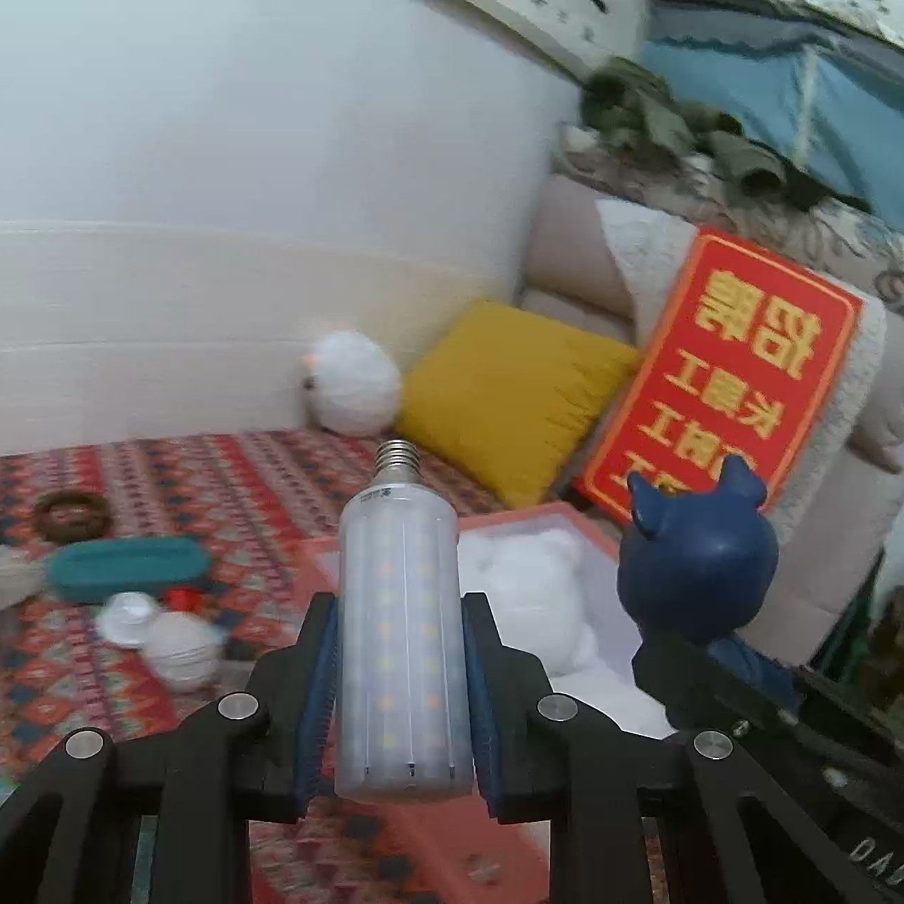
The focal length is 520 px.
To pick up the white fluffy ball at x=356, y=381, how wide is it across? About 155mm
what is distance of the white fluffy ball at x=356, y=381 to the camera About 843mm
